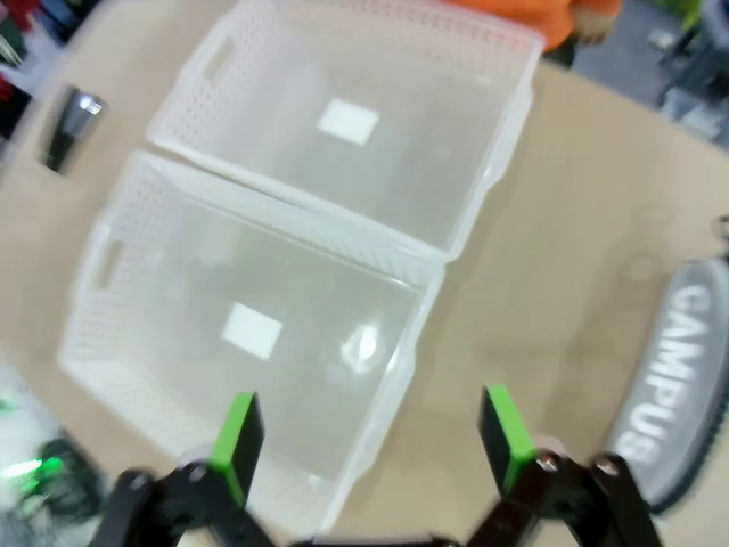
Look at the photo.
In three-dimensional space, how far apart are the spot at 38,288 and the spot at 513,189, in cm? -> 57.0 centimetres
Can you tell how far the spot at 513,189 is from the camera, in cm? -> 33.9 centimetres
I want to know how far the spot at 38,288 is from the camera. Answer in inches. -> 16.5 inches
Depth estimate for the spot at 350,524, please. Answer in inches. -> 12.4 inches
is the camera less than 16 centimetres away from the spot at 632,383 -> No
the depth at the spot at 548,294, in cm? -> 31.9 centimetres
